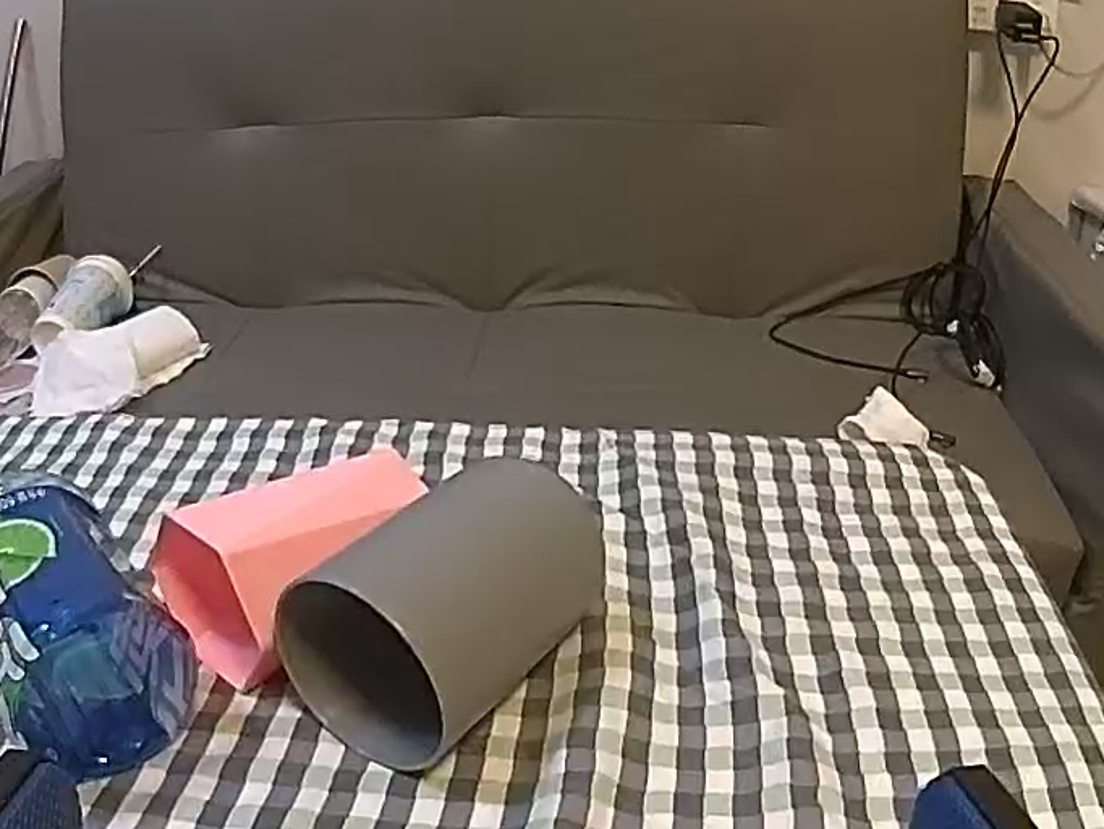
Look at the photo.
Prompt: How far back from the lens is the blue bottle?
Response: I'd estimate 28.2 cm.

Prompt: At what distance from the camera does the grey round cup appear?
Response: Looks like 34.8 cm.

Prompt: Let me know whether the grey round cup exceeds 20 cm in width.
Response: no

